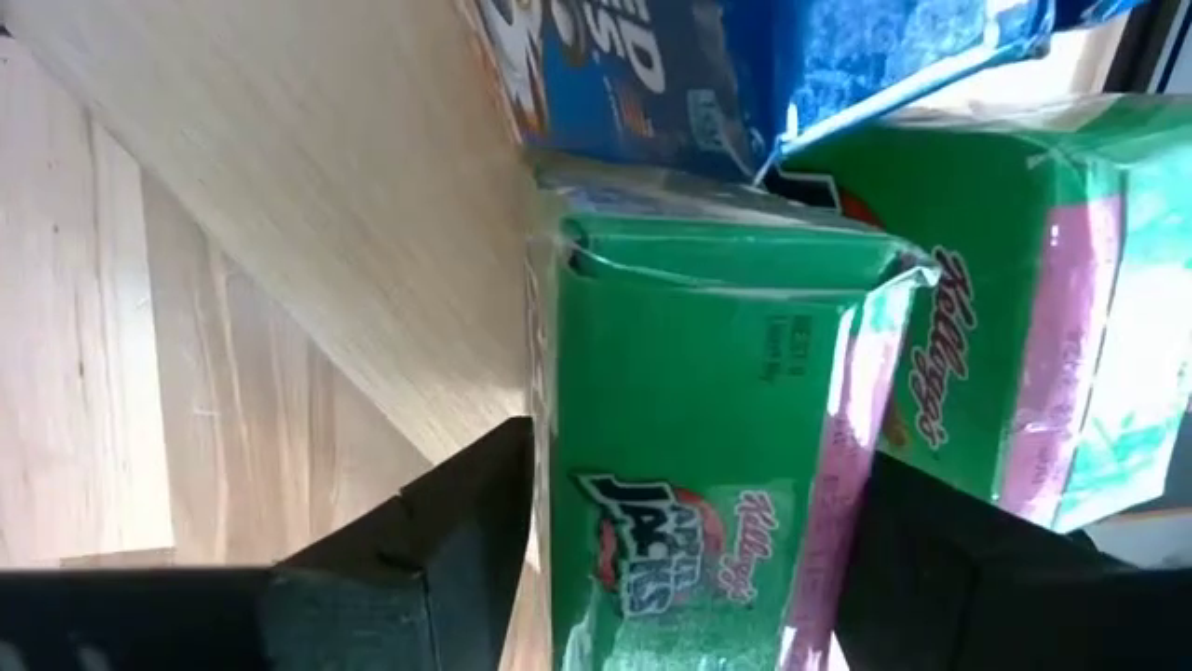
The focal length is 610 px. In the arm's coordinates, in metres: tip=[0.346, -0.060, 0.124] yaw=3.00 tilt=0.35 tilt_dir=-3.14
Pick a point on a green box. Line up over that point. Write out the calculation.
Green box: pixel (690, 487)
Going straight down, the gripper lands at: (667, 440)
Offset right in the image ≈ -0.014 m, ignoring height (the point only appears right of the landing spot because of the viewpoint)
Offset up in the image ≈ 0.013 m, ignoring height (the point only appears below the landing spot because of the viewpoint)
Image right, in the arm's axes = (cos(yaw), sin(yaw)) = (cos(3.00), sin(3.00)) = (-0.990, 0.141)
Image up, in the arm's axes = (-sin(yaw), cos(yaw)) = (-0.141, -0.990)
Move = offset right × image right + offset up × image up = -0.014 × (-0.990, 0.141) + 0.013 × (-0.141, -0.990) = (0.012, -0.015) m
New position = tip + move = (0.346, -0.060) + (0.012, -0.015) = (0.358, -0.075) m
Length of the move = √(0.012² + (-0.015)²) = 0.019 m
Lined up before moving (within 0.02 m)? 0.019 < 0.02, so yes
